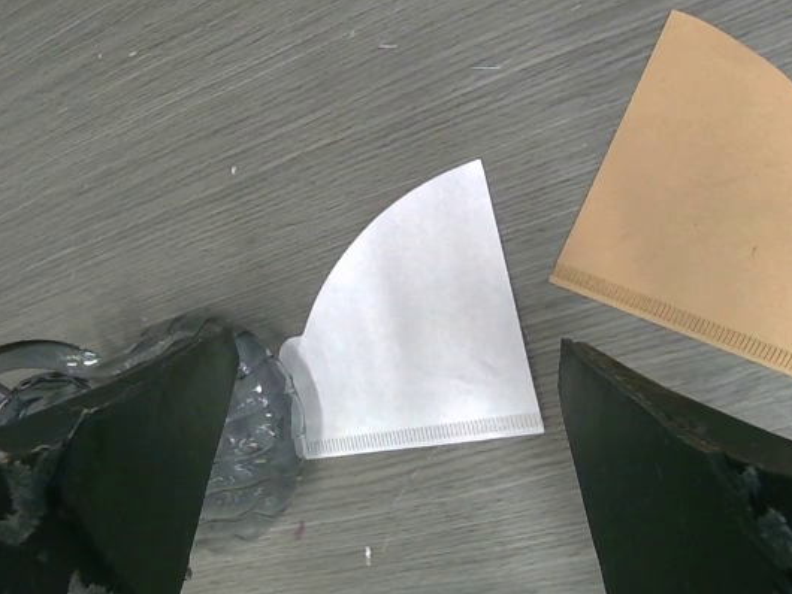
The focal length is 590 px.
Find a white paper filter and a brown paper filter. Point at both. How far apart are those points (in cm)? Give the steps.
White paper filter: at (410, 358), depth ~ 26.0 cm
Brown paper filter: at (722, 230), depth ~ 22.5 cm
Offset in the image plane ~ 13.2 cm
Depth offset = 26.0 - 22.5 = 3.5 cm
Straight-line distance = sqrt(offset in the image plane**2 + depth offset**2) = sqrt(13.2**2 + 3.5**2) = 13.7 cm
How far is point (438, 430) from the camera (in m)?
0.256
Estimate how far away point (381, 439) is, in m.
0.263
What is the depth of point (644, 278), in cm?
23.3
